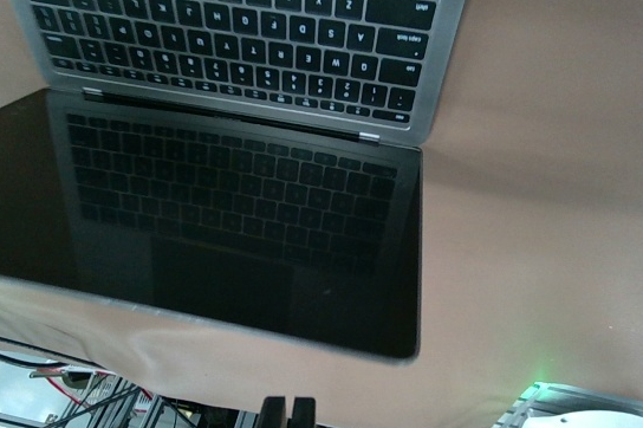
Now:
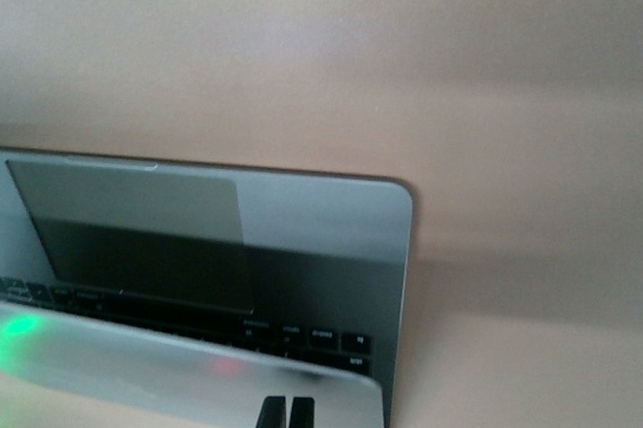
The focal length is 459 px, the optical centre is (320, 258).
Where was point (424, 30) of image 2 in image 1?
out of view
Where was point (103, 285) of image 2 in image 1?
out of view
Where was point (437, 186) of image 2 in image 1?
out of view
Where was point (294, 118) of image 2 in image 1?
out of view
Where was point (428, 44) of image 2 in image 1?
out of view
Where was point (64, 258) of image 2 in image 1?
out of view
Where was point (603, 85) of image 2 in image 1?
out of view
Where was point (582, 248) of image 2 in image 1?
out of view
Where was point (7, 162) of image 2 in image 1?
out of view
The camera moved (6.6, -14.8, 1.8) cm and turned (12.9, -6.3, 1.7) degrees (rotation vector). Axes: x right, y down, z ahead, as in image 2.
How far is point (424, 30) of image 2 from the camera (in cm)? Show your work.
In image 1: out of view, so can't triangulate
Depth ≈ 17.0 cm
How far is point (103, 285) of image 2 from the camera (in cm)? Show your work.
In image 1: out of view, so can't triangulate
Depth ≈ 28.5 cm
